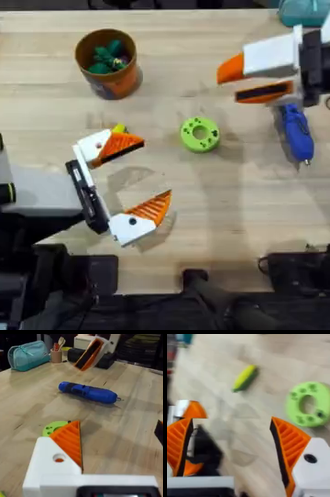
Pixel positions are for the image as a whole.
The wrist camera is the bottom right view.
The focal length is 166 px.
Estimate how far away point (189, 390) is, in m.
0.783
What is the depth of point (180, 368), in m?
0.884
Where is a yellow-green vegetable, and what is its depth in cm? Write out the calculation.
Pixel: (245, 378)
Edges: (235, 392), (255, 365)
Size in pixels = √((255 - 235)² + (392 - 365)²) = 34 px
True size ≈ 9.2 cm
Depth = focal length × true size / size in pixels = 166 × 9.2 / 34 = 44.9 cm
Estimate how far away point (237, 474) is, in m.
0.497
